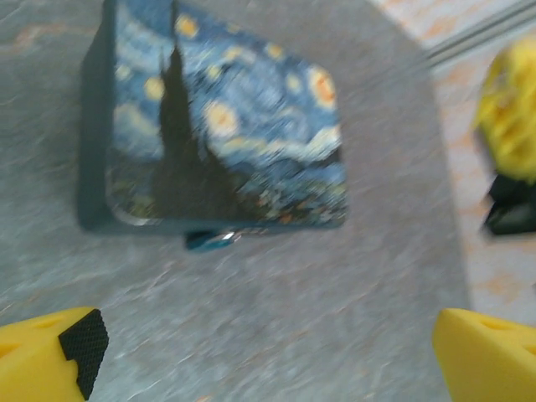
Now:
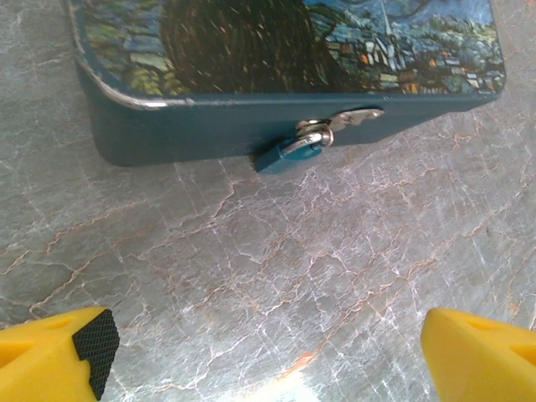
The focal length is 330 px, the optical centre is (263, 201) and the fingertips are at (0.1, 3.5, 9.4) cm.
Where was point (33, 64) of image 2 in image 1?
[42, 171]
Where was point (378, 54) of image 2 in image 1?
[267, 200]
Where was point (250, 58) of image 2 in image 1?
[195, 199]
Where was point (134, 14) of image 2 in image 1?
[138, 175]
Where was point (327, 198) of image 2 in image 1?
[234, 279]
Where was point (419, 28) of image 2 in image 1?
[295, 184]
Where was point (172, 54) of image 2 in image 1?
[155, 195]
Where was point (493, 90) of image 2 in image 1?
[337, 224]
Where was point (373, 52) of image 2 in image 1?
[264, 199]
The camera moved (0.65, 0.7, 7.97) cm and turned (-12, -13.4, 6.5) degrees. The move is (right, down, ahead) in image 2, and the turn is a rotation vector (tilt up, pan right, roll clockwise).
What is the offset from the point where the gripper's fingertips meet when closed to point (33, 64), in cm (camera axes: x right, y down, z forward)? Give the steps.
Match in image 1: (42, 171)
Lens distortion: small
Corrected for the turn = (42, 171) rotated by (12, 13.4, -6.5) degrees = (130, 126)
Disparity in x = 130 - 33 = 97 px
Pixels from centre = 130 - 263 = -133 px
Depth = (focal length * move right - pixels from centre * move ahead) / disparity = (330 * 0.65 - (-133) * 7.97) / 97 = (214.5 - (-1060.01)) / 97 = 1274.51 / 97 = 13.1 cm
Right of the camera = (x - centre x) * depth / focal length = (33 - 263) * 13.1 / 330 = -9.1 cm
Down from the camera = (y - centre y) * depth / focal length = (64 - 201) * 13.1 / 330 = -5.4 cm
From the fingertips = (right, down, depth) - fingertips = (-9.1, -5.4, 13.1) - (0.1, 3.5, 9.4) = (-9.2, -8.9, 3.7) cm
Between the fingers? no
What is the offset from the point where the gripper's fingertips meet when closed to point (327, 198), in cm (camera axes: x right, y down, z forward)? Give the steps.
Match in image 1: (234, 279)
Lens distortion: small
Corrected for the turn = (234, 279) rotated by (12, 13.4, -6.5) degrees = (316, 207)
Disparity in x = 316 - 327 = -11 px
Pixels from centre = 316 - 263 = 53 px
Depth = (focal length * move right - pixels from centre * move ahead) / disparity = (330 * 0.65 - 53 * 7.97) / (-11) = (214.5 - 422.41) / (-11) = -207.91 / (-11) = 18.9 cm
Right of the camera = (x - centre x) * depth / focal length = (327 - 263) * 18.9 / 330 = 3.7 cm
Down from the camera = (y - centre y) * depth / focal length = (198 - 201) * 18.9 / 330 = -0.2 cm
From the fingertips = (right, down, depth) - fingertips = (3.7, -0.2, 18.9) - (0.1, 3.5, 9.4) = (3.6, -3.7, 9.5) cm
Between the fingers? no
